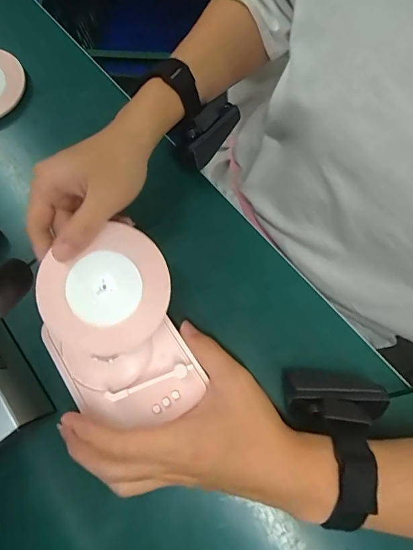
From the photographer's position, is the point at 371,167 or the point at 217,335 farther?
the point at 217,335

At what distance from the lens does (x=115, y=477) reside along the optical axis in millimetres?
281

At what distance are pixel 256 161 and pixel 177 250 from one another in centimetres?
12.7

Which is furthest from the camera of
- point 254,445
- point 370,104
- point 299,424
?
point 299,424

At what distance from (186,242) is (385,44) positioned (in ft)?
0.774

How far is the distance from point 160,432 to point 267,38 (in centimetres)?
36.1

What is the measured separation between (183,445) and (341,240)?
21.7 cm

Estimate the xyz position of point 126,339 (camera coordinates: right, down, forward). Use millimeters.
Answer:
(-67, 51, 313)

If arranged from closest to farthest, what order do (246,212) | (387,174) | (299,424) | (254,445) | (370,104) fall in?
1. (370,104)
2. (387,174)
3. (254,445)
4. (299,424)
5. (246,212)

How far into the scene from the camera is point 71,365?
31.0 centimetres

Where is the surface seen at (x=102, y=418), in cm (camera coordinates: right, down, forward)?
(-8.4, 11.0, 30.9)

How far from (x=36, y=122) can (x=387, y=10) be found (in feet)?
1.132

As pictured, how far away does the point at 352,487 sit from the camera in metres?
0.291

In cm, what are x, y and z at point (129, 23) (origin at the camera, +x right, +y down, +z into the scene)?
(-25.7, -84.8, 116.2)

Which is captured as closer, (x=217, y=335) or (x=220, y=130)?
(x=220, y=130)

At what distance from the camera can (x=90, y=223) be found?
10.90 inches

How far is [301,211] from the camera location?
384 millimetres

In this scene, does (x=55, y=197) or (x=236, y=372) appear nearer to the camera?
(x=55, y=197)

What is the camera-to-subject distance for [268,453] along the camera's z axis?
297 millimetres

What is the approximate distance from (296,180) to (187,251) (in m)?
0.124

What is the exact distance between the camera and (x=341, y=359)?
0.366m

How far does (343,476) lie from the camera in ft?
0.968

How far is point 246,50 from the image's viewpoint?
36.6 cm
